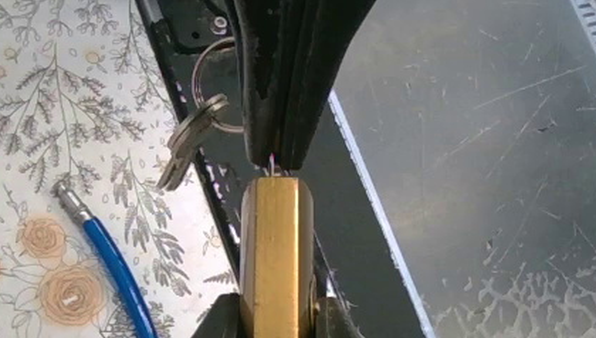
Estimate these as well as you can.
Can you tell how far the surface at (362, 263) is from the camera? Relative to the camera, the surface at (362, 263) sits at a depth of 466 mm.
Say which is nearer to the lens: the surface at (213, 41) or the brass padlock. Of the surface at (213, 41) and the brass padlock, the lower depth value goes to the brass padlock.
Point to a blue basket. I'd need a view that shows the blue basket, and this one doesn't.
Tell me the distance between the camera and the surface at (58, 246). The surface at (58, 246) sits 389 mm from the camera.
